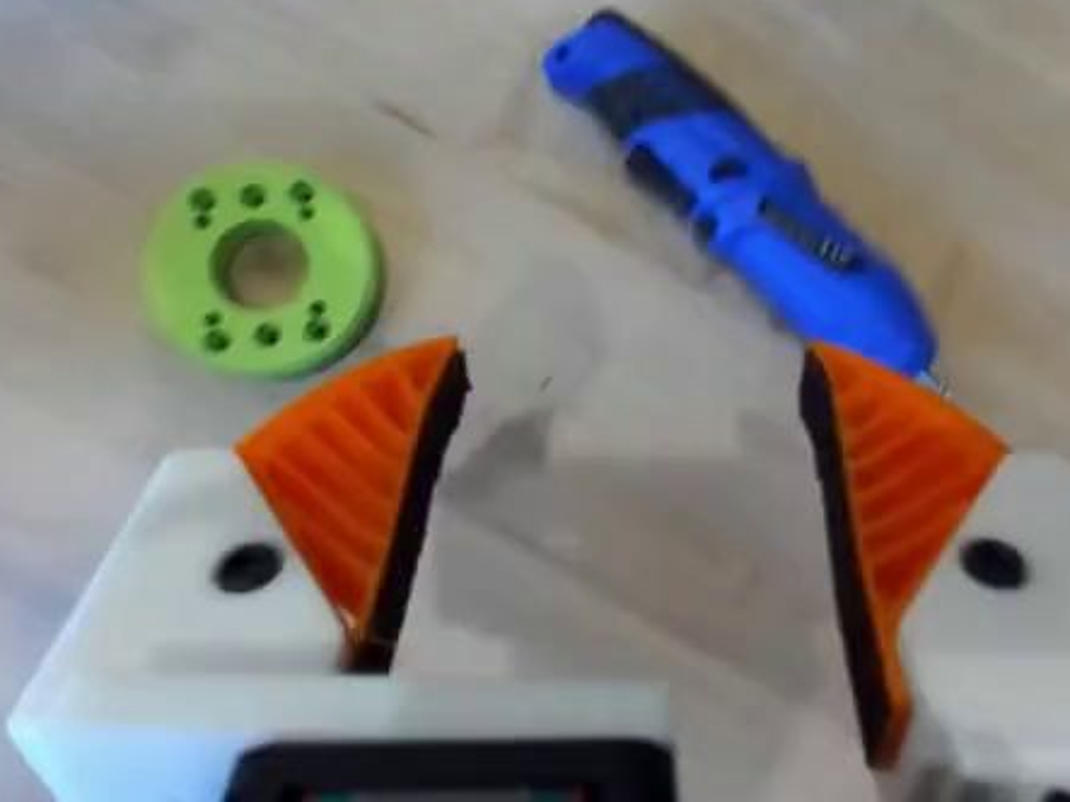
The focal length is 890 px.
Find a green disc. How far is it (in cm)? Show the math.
Pixel: (245, 206)
Edge pixels: (146, 269), (380, 269)
Span in the image = 380 - 146 = 234 px
True span ≈ 9.0 cm
Depth = focal length * true span / span in the image = 890 * 9.0 / 234 = 34.2 cm
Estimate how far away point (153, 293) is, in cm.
34.5
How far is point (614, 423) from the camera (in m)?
0.377
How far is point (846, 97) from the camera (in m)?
0.411
